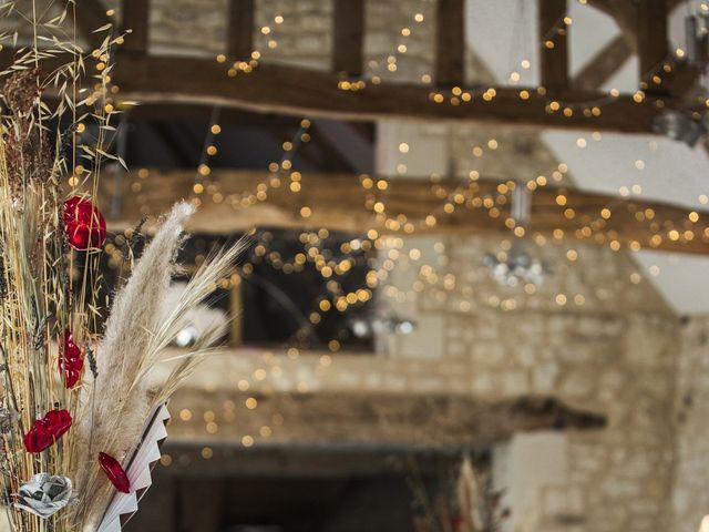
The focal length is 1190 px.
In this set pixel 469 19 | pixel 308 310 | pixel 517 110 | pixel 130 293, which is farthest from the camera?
pixel 308 310

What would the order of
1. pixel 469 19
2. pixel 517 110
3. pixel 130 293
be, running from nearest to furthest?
1. pixel 130 293
2. pixel 517 110
3. pixel 469 19

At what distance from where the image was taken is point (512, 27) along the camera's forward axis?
6.88m

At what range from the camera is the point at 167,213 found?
5.71ft

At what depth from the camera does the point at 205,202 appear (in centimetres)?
622

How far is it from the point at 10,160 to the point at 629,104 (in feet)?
14.1

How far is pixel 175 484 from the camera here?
10.5 m

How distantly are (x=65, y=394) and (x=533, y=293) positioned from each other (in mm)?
6838

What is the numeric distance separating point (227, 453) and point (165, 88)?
5.08m

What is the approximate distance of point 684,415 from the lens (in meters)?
8.42

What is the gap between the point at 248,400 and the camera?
774cm

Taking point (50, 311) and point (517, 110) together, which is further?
point (517, 110)

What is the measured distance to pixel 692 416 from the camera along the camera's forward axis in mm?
8336

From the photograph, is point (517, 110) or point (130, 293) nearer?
point (130, 293)

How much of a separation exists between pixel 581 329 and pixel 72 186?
22.8 feet

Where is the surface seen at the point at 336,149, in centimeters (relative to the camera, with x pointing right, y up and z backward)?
(-15, 94, -962)

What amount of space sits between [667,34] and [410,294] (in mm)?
3063

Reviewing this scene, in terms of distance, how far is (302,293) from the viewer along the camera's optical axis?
1023 centimetres

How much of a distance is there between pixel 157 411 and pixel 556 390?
680 cm

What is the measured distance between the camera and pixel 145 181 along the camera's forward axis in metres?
6.25

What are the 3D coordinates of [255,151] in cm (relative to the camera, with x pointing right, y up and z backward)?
(-90, 104, -1084)

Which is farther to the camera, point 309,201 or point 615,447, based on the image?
point 615,447

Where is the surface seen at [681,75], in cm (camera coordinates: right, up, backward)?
(149, 87, -544)
